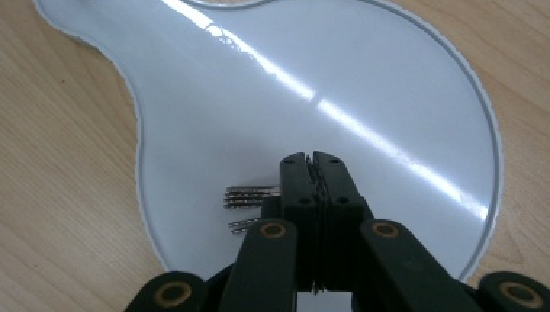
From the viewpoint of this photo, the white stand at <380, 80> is 14.5 centimeters away.
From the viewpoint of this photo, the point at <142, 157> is 15.4 centimeters away.
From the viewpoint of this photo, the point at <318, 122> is 14.9 centimeters away.
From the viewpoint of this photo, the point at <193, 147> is 15.3 centimeters away.
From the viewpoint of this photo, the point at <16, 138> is 17.3 centimeters away.
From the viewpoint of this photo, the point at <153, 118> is 15.3 centimeters away.
